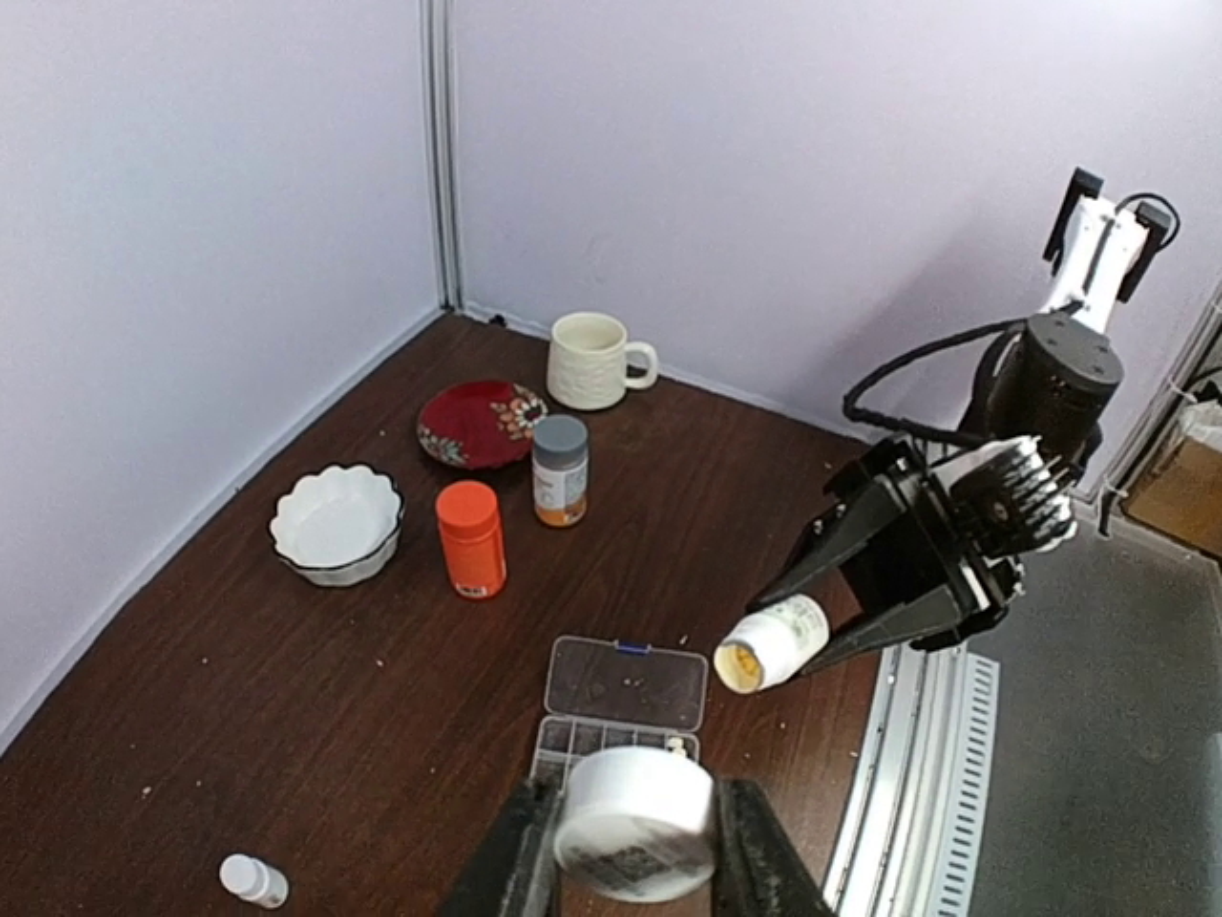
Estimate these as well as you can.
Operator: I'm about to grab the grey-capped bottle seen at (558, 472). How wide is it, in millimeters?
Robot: 50 millimeters
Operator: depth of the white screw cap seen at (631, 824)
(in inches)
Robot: 3.1 inches
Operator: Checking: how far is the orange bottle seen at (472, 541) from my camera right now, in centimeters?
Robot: 52.2 centimeters
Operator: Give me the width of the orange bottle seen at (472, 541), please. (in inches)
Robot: 2.2 inches
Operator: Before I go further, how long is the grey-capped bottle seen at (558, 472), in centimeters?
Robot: 11.3 centimeters
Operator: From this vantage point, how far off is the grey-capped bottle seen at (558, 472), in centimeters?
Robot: 59.5 centimeters
